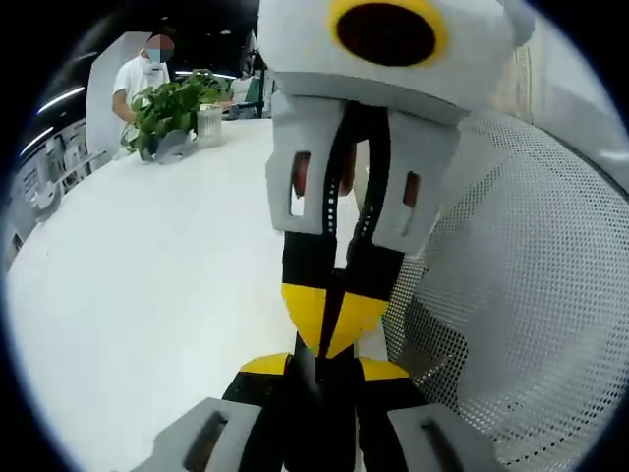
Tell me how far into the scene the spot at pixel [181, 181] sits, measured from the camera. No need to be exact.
12 in
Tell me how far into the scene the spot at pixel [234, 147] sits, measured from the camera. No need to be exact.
20 in
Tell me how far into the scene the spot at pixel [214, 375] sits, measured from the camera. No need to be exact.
4 in
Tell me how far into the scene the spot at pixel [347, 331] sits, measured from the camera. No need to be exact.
4 in
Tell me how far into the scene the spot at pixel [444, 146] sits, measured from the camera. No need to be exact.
3 in
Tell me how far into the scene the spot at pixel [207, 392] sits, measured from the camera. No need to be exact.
4 in
